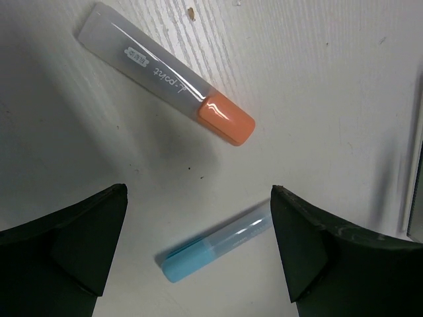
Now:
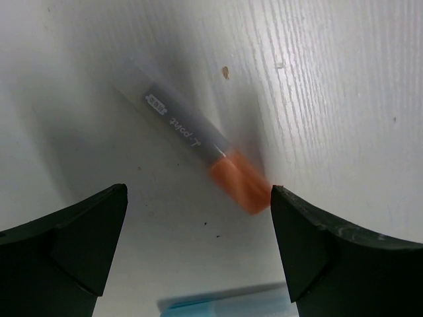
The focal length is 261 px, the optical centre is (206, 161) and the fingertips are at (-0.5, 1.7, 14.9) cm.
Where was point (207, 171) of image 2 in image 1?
[193, 115]
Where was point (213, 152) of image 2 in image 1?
[198, 95]
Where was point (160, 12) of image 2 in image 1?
out of view
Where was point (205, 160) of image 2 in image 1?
[191, 104]
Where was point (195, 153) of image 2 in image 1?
[181, 98]
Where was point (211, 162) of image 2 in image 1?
[197, 105]
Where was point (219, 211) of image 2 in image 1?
[201, 153]
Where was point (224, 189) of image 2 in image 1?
[210, 129]
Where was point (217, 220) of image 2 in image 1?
[201, 162]
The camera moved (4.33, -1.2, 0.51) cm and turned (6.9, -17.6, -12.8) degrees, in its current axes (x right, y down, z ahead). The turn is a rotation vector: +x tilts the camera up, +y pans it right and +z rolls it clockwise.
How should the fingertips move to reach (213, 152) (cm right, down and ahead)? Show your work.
Match in image 1: (198, 95)
Lens distortion: small
Corrected for the turn = (198, 95) rotated by (-6.9, 17.6, 12.8) degrees = (291, 134)
Parallax in x = 291 - 213 = 78 px
Pixels from centre = 291 - 206 = 85 px
Depth = (focal length × move right - pixels from centre × move ahead) / parallax = (261 × 4.33 - 85 × 0.51) / 78 = (1130.13 - 43.35) / 78 = 1086.78 / 78 = 13.9 cm
Right of the camera = (x - centre x) × depth / focal length = (213 - 206) × 13.9 / 261 = 0.4 cm
Down from the camera = (y - centre y) × depth / focal length = (152 - 161) × 13.9 / 261 = -0.5 cm
Offset = (right, down, depth) - fingertips = (0.4, -0.5, 13.9) - (-0.5, 1.7, 14.9) = (0.9, -2.2, -1.0) cm
Is that point where the fingertips would close? no
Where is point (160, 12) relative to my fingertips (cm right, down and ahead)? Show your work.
Match in image 1: out of view, so can't triangulate
Depth by eye ≈ 13.4 cm
Right of the camera = (x - centre x) × depth / focal length = (160 - 206) × 13.4 / 261 = -2.4 cm
Down from the camera = (y - centre y) × depth / focal length = (12 - 161) × 13.4 / 261 = -7.6 cm
Offset = (right, down, depth) - fingertips = (-2.4, -7.6, 13.4) - (-0.5, 1.7, 14.9) = (-1.9, -9.3, -1.5) cm
Is that point where the fingertips would close? no
